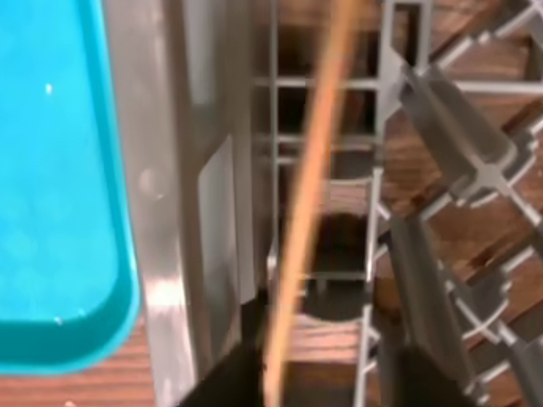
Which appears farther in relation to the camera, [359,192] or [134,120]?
[359,192]

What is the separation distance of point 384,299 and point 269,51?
0.107 m

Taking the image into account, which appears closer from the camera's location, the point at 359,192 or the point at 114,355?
the point at 359,192

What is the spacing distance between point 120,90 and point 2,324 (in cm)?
18.9

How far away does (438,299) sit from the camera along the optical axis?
144 millimetres

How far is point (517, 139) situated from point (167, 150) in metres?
0.125

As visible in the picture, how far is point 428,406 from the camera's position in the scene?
68mm

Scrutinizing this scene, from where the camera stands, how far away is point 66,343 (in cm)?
22.1

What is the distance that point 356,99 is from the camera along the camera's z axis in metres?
0.165

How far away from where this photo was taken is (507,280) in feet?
0.609

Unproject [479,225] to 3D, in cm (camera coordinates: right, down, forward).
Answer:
(7.8, 0.8, 18.5)

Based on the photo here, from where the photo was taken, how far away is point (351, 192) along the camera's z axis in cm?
18.1

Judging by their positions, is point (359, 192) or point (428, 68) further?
point (359, 192)

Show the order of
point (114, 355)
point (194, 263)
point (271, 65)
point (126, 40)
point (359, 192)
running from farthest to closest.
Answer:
point (114, 355), point (359, 192), point (271, 65), point (194, 263), point (126, 40)

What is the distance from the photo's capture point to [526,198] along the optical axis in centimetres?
17.8

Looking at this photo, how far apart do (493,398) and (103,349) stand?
0.548 ft

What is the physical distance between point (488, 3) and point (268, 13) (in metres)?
0.066

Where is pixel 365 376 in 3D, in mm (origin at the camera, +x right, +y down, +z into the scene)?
(39, 70, 205)

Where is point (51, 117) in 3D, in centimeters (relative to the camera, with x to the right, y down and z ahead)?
(-7.7, -3.1, 18.7)

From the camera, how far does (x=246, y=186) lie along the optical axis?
16.2cm

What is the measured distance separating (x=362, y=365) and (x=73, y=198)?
12.8 centimetres

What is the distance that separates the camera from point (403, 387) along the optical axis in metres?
0.079

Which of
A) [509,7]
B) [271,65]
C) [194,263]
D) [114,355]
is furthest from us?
[114,355]
